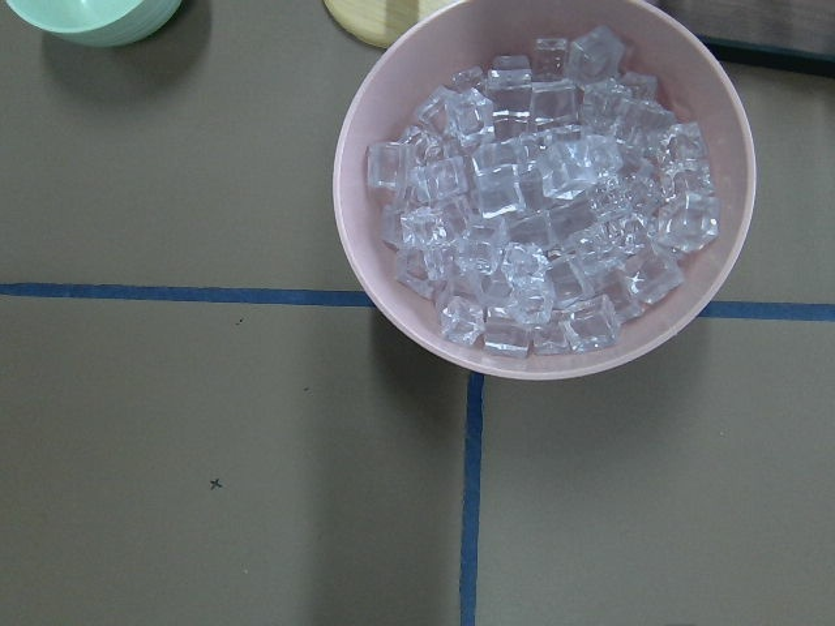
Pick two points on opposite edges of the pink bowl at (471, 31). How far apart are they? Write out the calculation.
Actual size ≈ 20.6 cm
Opposite edges: (333, 189), (753, 189)
Size in the image = 753 - 333 = 420 px
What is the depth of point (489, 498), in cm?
37.2
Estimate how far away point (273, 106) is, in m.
0.424
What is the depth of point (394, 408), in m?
0.387
